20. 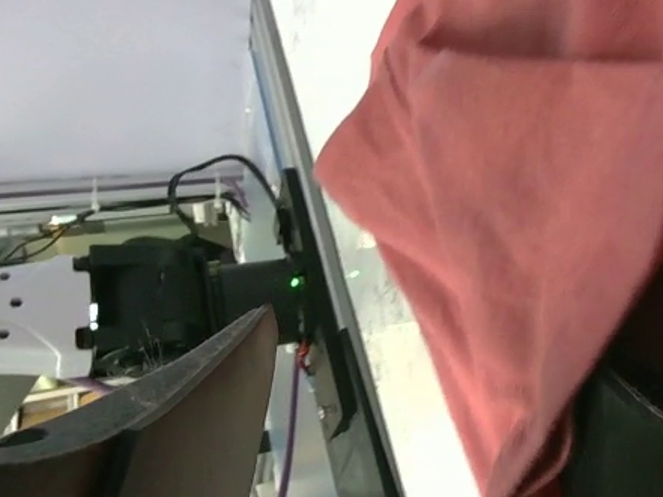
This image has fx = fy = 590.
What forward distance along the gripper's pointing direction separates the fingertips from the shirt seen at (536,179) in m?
0.015 metres
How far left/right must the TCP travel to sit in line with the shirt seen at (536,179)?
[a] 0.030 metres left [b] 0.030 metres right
b
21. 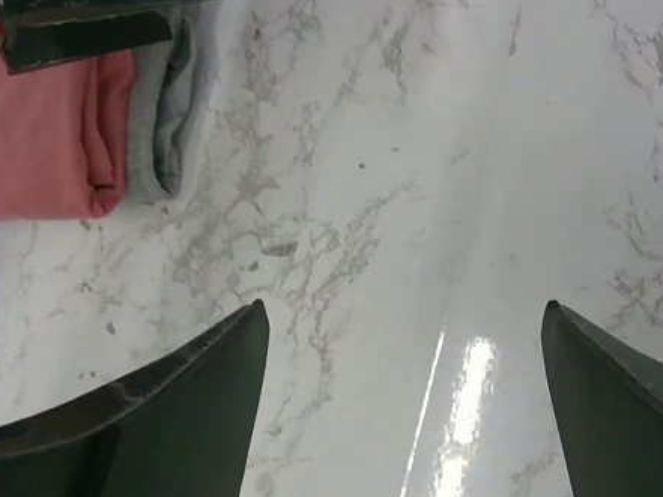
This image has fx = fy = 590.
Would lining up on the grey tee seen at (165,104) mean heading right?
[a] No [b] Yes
a
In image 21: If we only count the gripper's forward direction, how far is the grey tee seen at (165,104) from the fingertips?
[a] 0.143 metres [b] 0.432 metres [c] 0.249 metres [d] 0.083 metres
c
